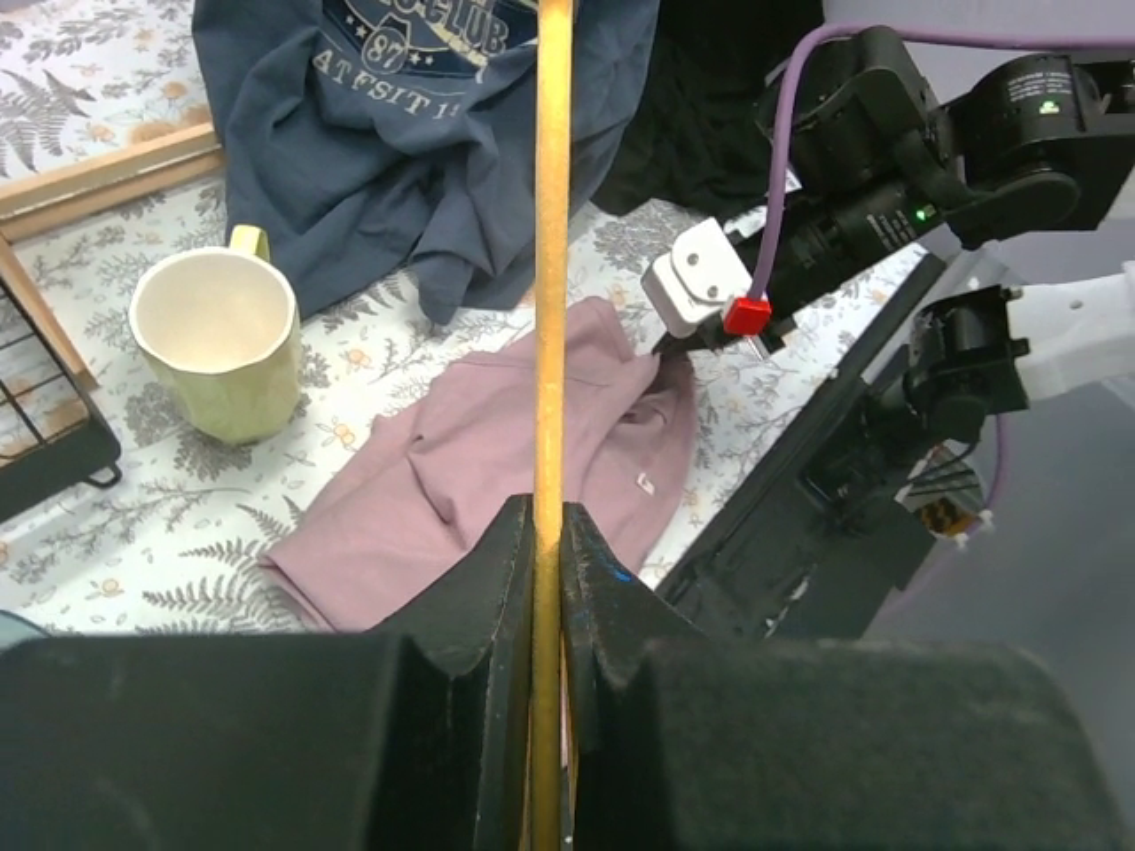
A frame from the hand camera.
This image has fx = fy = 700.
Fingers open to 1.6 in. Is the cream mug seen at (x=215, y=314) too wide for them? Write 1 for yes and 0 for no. 1
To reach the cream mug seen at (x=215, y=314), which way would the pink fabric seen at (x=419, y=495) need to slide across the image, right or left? Left
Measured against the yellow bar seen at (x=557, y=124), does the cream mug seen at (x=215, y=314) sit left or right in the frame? Left
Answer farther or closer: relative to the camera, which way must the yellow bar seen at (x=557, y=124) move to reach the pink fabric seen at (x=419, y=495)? Farther
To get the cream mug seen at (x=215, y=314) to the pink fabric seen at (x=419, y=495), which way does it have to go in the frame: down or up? Down
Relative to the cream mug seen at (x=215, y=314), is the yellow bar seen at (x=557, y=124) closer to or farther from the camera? Closer
